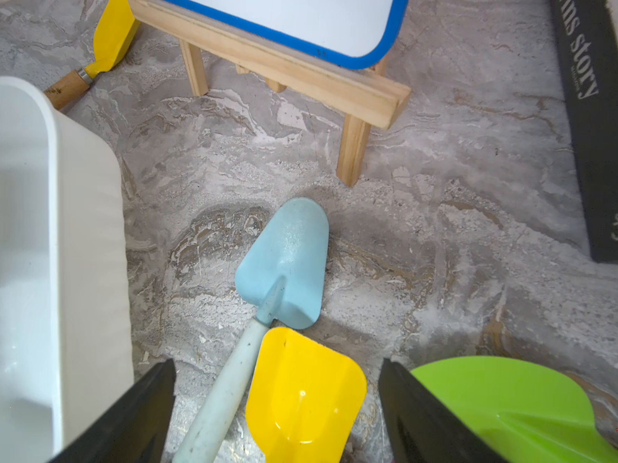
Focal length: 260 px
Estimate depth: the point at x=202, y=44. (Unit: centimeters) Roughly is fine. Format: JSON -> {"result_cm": 17}
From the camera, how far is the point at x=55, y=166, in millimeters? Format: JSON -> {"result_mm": 126}
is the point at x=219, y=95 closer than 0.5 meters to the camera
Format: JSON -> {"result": true}
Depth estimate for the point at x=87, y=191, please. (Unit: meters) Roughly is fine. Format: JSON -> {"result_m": 0.14}
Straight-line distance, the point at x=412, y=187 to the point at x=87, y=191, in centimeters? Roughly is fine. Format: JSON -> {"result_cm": 22}
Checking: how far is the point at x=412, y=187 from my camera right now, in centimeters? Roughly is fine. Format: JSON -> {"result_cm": 21}
